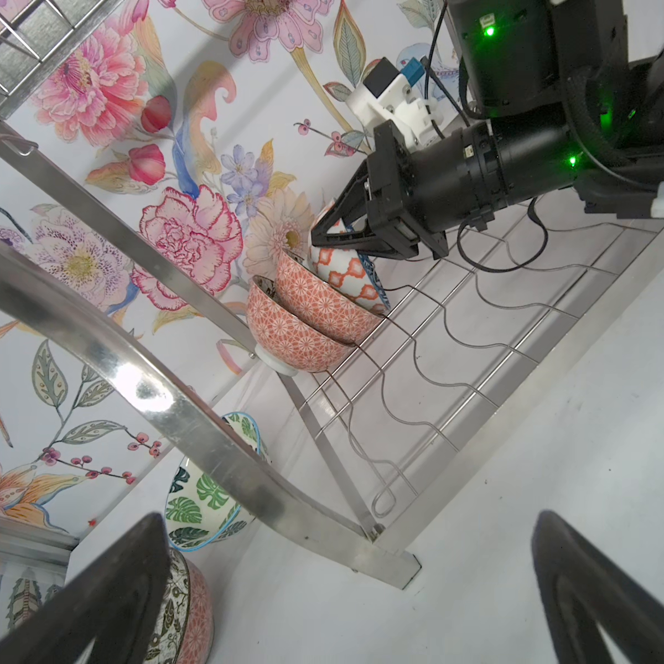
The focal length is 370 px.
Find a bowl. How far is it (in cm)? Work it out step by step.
Position in the image: (310, 298)
Edge pixels: (277, 274), (366, 336)
Apparent size = √((366 - 277)² + (336 - 274)²) = 108 px
Physical size ≈ 9.5 cm
Distance = focal length × physical size / apparent size = 370 × 9.5 / 108 = 32.5 cm
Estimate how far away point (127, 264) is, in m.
0.466
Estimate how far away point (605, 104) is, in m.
0.188
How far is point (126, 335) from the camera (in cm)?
16.9
